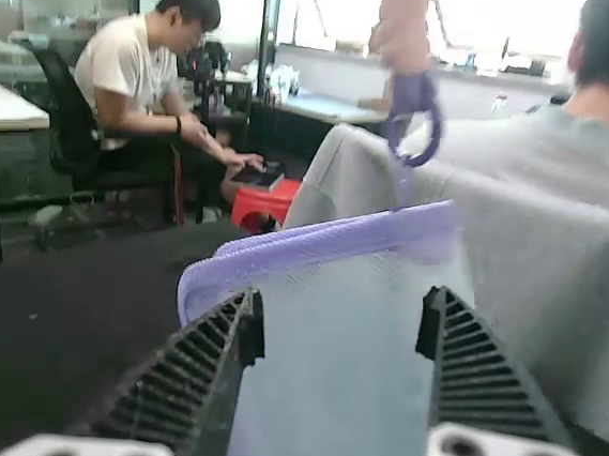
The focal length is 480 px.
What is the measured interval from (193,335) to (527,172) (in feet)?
1.661

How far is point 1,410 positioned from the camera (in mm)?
388

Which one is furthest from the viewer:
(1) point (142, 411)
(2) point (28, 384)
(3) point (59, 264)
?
(3) point (59, 264)

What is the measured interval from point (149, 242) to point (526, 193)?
19.06 inches

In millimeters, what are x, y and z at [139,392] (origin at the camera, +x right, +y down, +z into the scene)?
(-31, 31, 92)

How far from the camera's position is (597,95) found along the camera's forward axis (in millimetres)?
567

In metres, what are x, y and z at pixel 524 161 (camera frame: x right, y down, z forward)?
(0.244, -0.074, 0.542)

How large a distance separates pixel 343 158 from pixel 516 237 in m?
0.234

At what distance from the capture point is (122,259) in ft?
2.071

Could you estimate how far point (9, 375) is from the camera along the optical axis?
0.424 metres

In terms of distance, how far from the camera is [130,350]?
0.474 metres

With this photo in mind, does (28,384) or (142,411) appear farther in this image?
(28,384)

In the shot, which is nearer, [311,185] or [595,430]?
[595,430]

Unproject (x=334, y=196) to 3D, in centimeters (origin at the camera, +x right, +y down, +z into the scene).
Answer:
(4.0, -4.2, 64.6)

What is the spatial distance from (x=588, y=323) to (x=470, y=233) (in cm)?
13.5

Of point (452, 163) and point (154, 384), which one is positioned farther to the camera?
point (452, 163)

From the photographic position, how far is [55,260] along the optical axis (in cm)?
60.6

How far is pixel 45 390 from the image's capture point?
414 millimetres

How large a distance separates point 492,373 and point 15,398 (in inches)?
16.79

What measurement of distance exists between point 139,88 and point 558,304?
1.355 meters

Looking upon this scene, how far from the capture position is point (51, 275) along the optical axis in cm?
57.4

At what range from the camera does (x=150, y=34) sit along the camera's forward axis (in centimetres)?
152.7

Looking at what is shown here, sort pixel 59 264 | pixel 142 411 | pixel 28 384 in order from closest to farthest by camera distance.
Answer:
pixel 142 411 → pixel 28 384 → pixel 59 264
